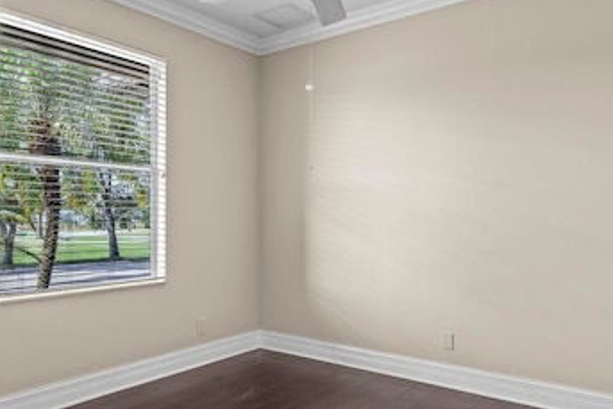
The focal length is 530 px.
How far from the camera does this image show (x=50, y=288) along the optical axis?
334cm

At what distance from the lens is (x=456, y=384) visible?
3.77 metres

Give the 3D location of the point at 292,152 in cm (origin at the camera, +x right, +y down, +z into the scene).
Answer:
(-14, -46, 472)

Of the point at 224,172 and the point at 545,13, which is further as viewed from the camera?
the point at 224,172

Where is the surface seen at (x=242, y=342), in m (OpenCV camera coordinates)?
(-0.58, 1.22, 4.66)

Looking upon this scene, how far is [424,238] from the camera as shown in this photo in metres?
3.98

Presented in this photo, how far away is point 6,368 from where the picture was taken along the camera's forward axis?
3026 mm

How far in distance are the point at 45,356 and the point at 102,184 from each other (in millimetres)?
1188

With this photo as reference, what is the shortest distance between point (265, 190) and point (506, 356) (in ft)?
8.00

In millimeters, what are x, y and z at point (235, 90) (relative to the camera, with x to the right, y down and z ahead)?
(-645, -1011, 4711)

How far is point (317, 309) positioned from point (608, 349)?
7.00 feet

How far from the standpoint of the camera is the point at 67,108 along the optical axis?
3.42 meters

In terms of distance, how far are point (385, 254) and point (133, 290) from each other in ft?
6.31

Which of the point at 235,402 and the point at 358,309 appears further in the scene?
the point at 358,309

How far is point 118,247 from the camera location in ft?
12.4

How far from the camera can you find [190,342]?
13.8ft

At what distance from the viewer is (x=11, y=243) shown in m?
3.13

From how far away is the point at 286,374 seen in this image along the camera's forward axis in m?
4.05

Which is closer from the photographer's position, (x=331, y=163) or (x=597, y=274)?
(x=597, y=274)

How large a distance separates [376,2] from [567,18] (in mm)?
1333

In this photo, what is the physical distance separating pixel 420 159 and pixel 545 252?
108cm
